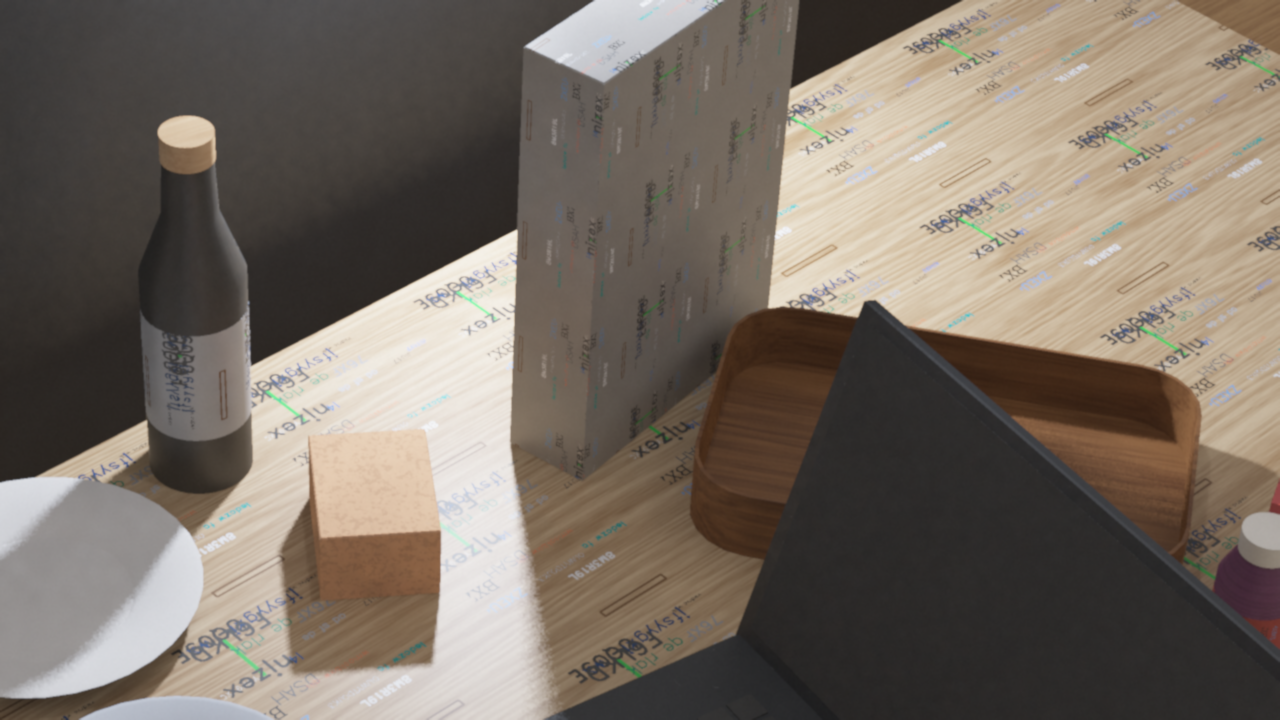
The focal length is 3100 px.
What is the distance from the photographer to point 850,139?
2099mm

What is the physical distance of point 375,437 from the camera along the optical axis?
1756 millimetres

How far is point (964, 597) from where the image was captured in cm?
155.8

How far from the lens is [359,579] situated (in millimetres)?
1710

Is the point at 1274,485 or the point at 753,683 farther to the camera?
the point at 1274,485

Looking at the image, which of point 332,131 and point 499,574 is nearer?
point 499,574

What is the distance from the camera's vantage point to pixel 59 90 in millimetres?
1745

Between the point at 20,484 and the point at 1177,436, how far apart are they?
0.680m

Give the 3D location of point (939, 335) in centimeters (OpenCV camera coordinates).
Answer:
(18.0, -1.5, 186.5)

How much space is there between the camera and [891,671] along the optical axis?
160.3 centimetres

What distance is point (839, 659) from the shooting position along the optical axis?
163.4cm

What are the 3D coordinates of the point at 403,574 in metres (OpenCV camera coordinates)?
(-0.131, 0.118, 1.713)

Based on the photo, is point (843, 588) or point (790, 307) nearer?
point (843, 588)

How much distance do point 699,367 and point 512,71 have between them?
0.275 meters

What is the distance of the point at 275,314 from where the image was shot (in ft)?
6.482

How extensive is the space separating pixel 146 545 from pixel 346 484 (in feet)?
0.385

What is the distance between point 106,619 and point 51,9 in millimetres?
337

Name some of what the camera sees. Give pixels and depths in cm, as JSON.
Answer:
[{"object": "bottle", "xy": [195, 324], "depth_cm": 170.4}]
